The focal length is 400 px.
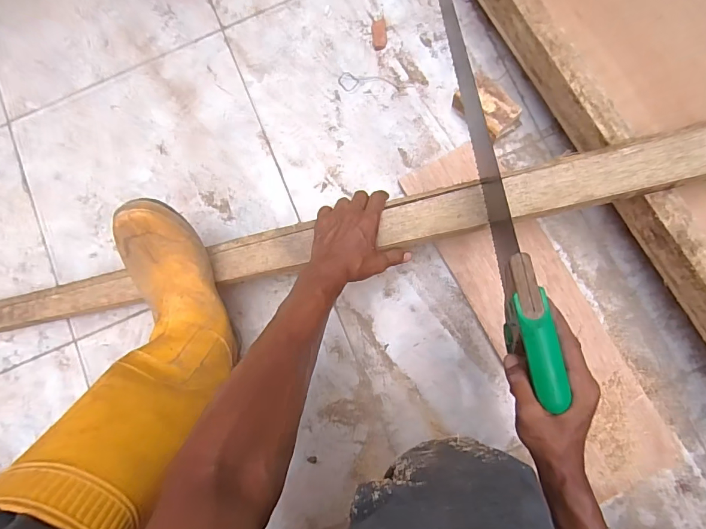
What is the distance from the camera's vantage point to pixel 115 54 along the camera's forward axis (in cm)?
73.5

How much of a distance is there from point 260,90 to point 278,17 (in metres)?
0.138

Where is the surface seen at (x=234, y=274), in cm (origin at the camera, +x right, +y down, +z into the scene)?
(-15.6, 1.4, 55.3)

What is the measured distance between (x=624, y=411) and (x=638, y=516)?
0.143m

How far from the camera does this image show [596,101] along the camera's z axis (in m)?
0.487

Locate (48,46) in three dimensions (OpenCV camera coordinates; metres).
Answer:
(-0.534, -0.384, 0.754)

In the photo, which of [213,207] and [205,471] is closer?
[205,471]

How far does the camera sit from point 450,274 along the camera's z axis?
601mm

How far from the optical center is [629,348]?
1.803 ft

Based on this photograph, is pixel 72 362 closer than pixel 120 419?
No

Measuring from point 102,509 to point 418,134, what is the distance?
584 millimetres

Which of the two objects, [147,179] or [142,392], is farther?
[147,179]

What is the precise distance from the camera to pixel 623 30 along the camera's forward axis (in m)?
0.560

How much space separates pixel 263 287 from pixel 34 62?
1.932 feet

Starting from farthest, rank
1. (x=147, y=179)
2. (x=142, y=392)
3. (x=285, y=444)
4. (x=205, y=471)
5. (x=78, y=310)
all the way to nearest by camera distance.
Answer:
(x=147, y=179) > (x=78, y=310) > (x=142, y=392) > (x=285, y=444) > (x=205, y=471)

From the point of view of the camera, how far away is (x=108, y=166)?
0.702 meters

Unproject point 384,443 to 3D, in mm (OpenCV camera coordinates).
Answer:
(47, 261, 583)

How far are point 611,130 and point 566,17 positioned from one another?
0.748ft

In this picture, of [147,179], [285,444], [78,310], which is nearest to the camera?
[285,444]

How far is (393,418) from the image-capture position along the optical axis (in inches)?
23.08

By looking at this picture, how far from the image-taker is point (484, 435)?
0.566 meters

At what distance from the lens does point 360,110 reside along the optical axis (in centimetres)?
65.7

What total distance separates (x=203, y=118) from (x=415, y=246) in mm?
415
